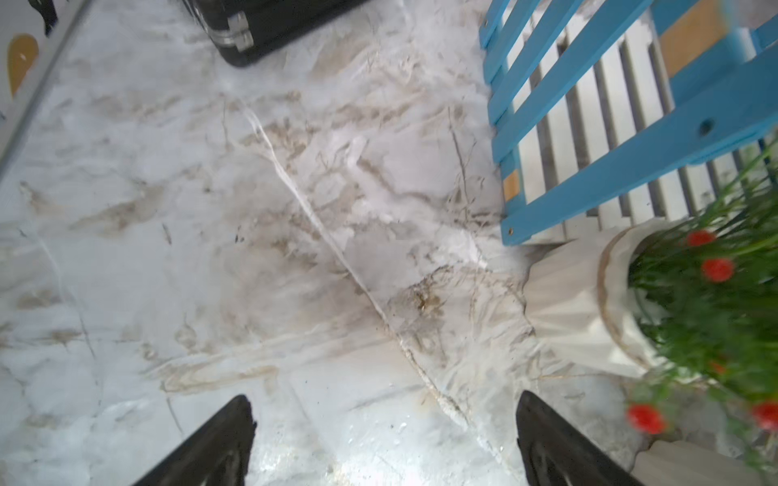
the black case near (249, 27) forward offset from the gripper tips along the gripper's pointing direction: 0.20 metres.
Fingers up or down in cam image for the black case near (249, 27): Up.
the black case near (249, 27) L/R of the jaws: Left.
